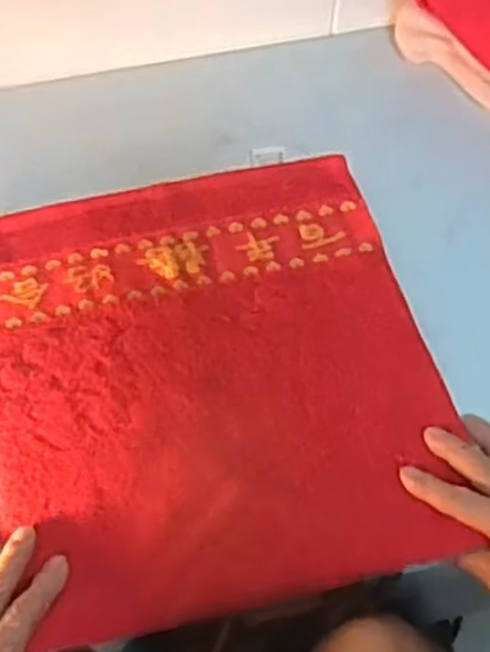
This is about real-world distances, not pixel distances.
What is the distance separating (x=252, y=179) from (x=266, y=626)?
41.3 centimetres

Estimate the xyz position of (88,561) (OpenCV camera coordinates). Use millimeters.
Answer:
(-102, 154, 525)

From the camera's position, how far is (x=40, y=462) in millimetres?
565

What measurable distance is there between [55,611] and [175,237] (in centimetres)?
30.8

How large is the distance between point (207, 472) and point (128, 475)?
5.5cm

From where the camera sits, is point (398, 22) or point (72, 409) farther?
point (398, 22)

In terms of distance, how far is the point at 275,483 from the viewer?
21.79 inches

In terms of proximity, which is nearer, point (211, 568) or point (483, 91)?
point (211, 568)

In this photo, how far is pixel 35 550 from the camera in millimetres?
525

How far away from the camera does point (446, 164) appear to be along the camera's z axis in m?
0.71

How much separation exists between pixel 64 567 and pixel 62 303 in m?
0.21

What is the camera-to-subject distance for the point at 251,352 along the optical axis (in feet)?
1.99

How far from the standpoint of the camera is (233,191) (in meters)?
0.70

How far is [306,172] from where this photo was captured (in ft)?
2.34

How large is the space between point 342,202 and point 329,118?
9.9cm

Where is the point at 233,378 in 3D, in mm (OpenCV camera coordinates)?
(-9, 38, 593)

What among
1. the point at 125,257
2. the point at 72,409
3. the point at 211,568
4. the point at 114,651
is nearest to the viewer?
the point at 211,568

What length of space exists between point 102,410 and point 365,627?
23.5 cm

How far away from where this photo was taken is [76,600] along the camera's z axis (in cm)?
50.7

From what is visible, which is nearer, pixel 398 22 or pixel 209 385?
pixel 209 385

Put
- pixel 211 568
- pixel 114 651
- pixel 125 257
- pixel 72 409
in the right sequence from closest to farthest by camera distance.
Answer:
1. pixel 211 568
2. pixel 72 409
3. pixel 125 257
4. pixel 114 651

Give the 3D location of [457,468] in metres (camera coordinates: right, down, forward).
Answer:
(0.146, 0.098, 0.561)

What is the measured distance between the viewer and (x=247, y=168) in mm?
716
